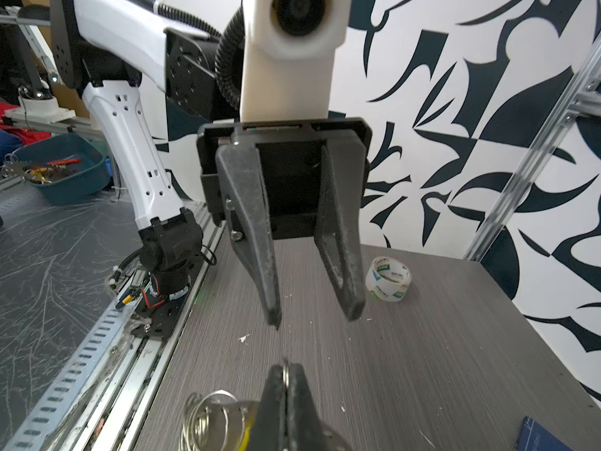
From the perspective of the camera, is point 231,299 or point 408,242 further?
point 408,242

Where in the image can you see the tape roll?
(387, 279)

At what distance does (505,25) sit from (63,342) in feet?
3.110

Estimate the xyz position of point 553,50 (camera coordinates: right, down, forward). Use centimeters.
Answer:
(52.1, -34.0, 58.5)

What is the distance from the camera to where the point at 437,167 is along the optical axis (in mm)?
711

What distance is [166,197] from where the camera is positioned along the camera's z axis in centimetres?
39.5

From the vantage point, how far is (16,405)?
11.76 inches

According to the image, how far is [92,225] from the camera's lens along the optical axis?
0.575 meters

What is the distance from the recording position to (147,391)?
34.6 cm

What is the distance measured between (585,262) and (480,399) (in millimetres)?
360

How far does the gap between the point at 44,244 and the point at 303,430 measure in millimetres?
677

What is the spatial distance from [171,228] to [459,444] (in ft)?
1.647

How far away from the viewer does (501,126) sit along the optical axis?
66.1 centimetres

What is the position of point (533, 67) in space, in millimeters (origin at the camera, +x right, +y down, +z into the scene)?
(496, -316, 601)

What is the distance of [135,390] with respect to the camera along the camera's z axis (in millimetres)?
342

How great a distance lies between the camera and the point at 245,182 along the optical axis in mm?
124

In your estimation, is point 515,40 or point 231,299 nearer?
point 231,299
